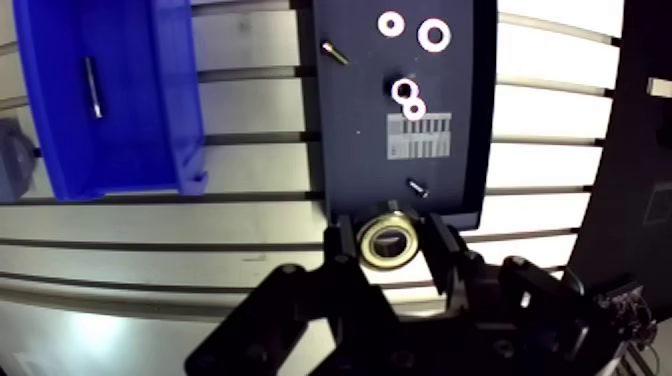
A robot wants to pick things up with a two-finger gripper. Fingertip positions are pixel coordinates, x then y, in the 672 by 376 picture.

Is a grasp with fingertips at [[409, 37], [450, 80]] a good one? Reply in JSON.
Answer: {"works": false, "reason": "misses"}

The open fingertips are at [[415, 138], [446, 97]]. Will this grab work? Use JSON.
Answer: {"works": false, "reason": "misses"}

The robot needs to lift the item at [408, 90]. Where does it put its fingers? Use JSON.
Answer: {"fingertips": [[384, 110], [417, 67]]}

